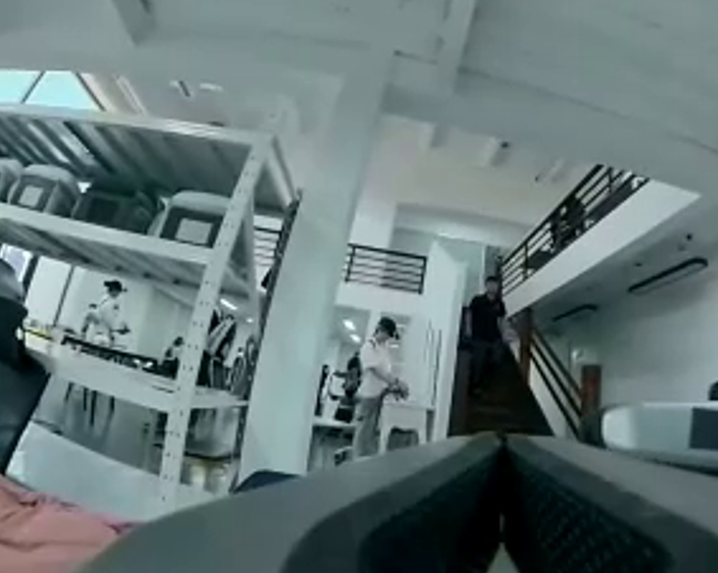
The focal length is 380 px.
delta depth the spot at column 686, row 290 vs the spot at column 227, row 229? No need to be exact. 7 feet
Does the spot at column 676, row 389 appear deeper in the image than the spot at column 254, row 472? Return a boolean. true
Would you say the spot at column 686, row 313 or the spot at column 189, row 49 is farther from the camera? the spot at column 686, row 313
